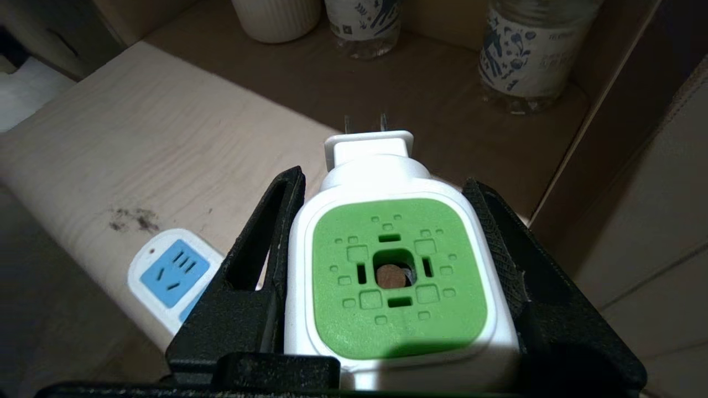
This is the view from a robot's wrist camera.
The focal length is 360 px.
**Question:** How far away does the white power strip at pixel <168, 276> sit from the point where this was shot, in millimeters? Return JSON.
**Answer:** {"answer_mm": 229}

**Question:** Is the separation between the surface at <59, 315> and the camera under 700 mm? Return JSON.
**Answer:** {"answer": false}

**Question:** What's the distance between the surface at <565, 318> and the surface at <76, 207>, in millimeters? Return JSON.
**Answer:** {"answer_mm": 368}

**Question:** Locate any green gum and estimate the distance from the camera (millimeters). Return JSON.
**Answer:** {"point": null, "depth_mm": null}

